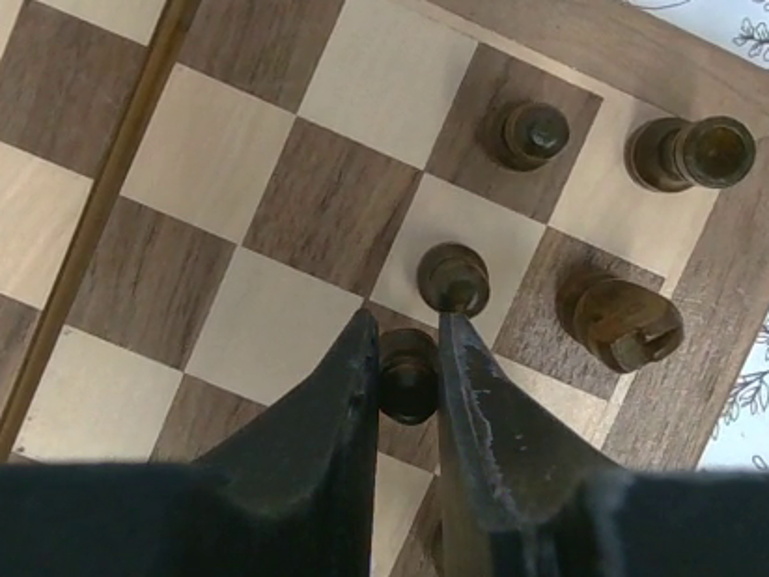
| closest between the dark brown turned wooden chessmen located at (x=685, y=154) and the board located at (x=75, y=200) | the dark brown turned wooden chessmen |
